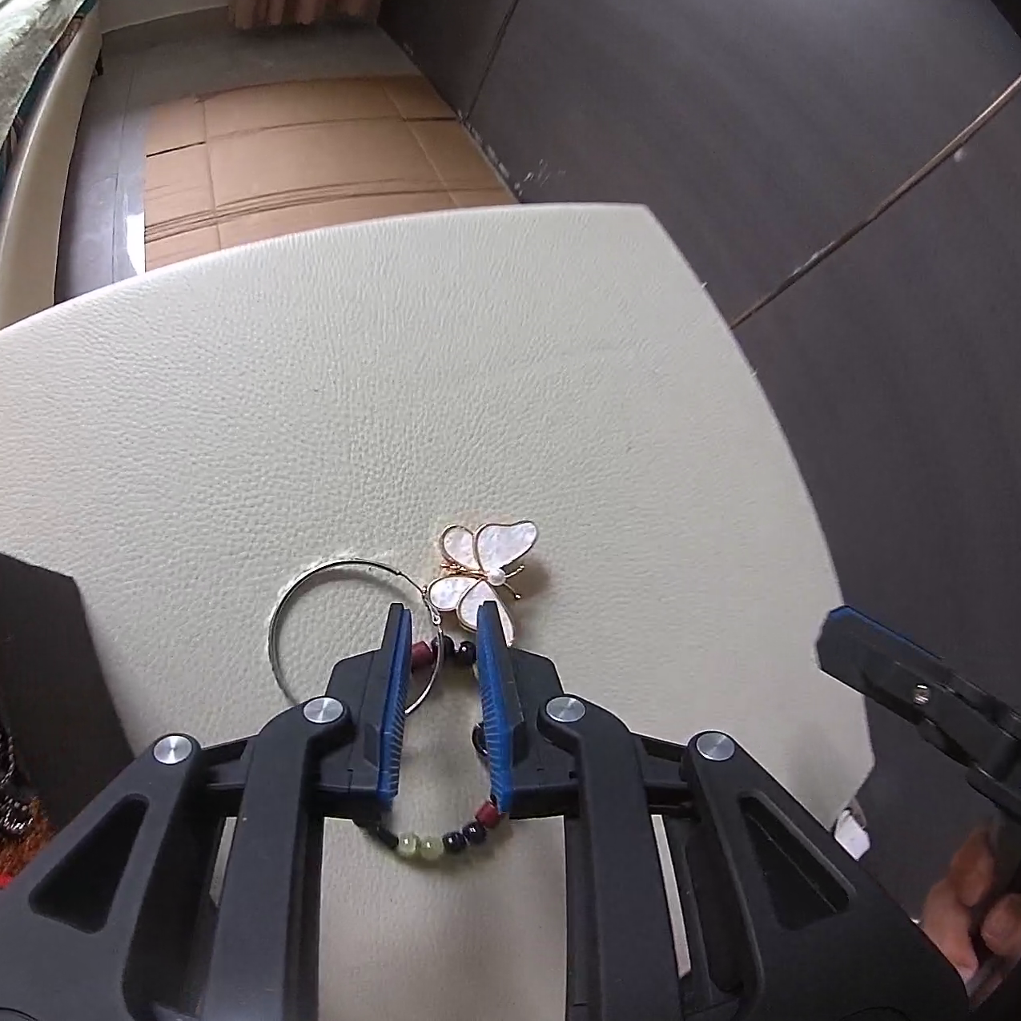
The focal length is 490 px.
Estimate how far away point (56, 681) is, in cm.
8.4
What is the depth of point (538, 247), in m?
0.201
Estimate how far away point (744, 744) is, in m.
0.160
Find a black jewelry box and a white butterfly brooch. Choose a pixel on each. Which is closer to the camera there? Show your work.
Black jewelry box: at (49, 689), depth ≈ 7.9 cm
White butterfly brooch: at (476, 560), depth ≈ 15.3 cm
Depths: 7.9 < 15.3
Answer: black jewelry box
